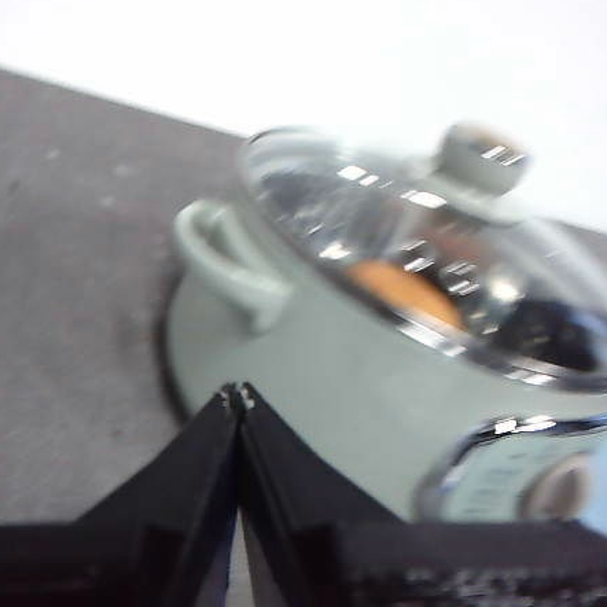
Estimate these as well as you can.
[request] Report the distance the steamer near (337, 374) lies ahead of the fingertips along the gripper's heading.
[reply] 5 inches.
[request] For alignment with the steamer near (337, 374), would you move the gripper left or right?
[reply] Right.
